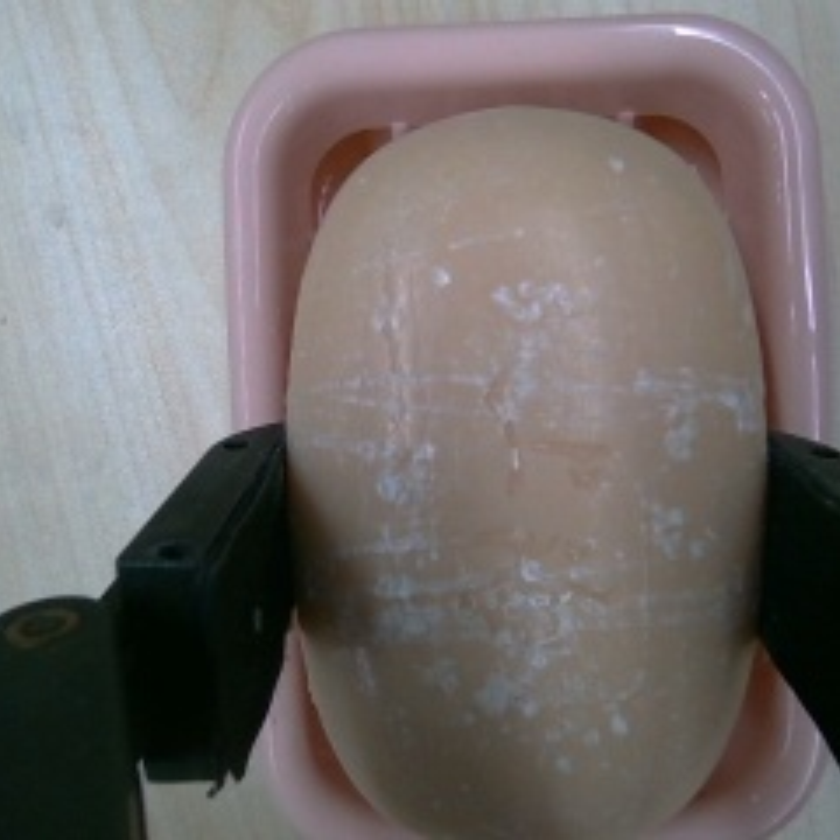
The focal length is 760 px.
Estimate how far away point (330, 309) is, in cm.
7.9
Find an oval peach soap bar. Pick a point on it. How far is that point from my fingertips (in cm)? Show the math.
Where the fingertips would meet: at (503, 463), depth ~ 11.2 cm
Oval peach soap bar: at (523, 414), depth ~ 7.2 cm
Forward = object depth - fingertip depth = 7.2 - 11.2 = -4.0 cm
Right of the fingertips ~ -0.1 cm
Down from the fingertips ~ -0.7 cm
Total distance = sqrt(forward**2 + right**2 + down**2) = sqrt((-4.0)**2 + (-0.1)**2 + (-0.7)**2) = 4.1 cm
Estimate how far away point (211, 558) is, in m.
0.066
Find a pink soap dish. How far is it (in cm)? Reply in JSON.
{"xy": [673, 75], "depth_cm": 10.6}
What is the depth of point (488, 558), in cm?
7.2
